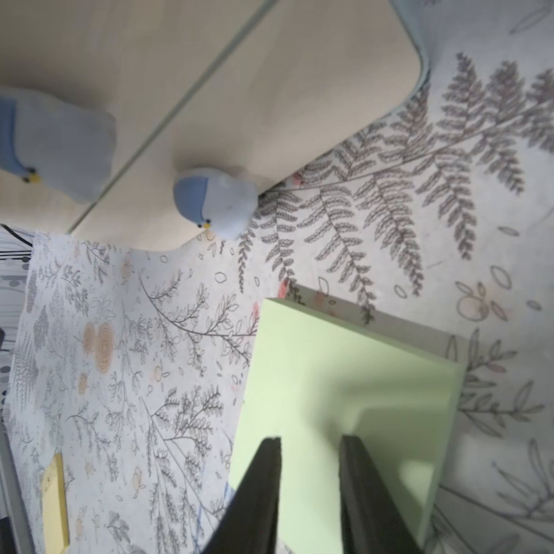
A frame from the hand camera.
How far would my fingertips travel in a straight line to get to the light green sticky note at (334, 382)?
2 cm
